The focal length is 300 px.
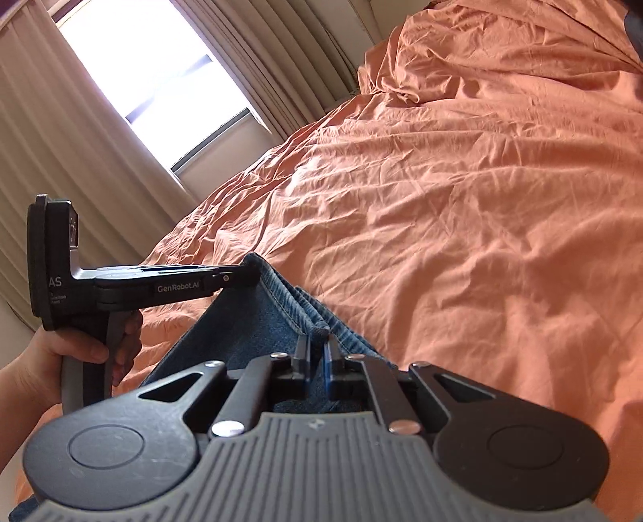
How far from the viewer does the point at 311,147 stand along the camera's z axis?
2.120 ft

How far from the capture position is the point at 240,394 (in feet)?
0.230

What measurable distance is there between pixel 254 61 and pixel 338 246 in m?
1.466

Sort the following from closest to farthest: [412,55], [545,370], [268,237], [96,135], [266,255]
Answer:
1. [545,370]
2. [266,255]
3. [268,237]
4. [412,55]
5. [96,135]

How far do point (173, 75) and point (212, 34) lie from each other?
37.2 cm

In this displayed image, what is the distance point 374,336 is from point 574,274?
15.8 cm

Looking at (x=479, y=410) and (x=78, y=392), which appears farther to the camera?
(x=78, y=392)

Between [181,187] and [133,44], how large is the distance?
1.000 m

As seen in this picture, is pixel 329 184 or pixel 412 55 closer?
pixel 329 184

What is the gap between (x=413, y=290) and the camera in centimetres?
23.3

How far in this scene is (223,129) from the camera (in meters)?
1.568

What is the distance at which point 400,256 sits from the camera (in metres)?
0.269

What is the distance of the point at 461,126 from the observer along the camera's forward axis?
0.350 m

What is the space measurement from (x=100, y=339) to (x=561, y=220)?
35.4cm

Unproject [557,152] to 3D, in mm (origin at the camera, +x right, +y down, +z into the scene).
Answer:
(233, -115, 211)

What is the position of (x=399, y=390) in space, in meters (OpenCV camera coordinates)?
(0.021, 0.031, 0.073)

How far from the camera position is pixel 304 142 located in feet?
2.558

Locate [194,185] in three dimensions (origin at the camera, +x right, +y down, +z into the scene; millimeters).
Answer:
(-688, -473, 1549)

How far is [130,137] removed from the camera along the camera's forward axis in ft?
3.934

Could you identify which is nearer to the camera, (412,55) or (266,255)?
(266,255)

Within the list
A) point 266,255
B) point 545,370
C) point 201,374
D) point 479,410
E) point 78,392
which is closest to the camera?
point 479,410

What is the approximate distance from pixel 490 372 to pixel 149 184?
1602mm

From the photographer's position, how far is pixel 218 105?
154.8 cm
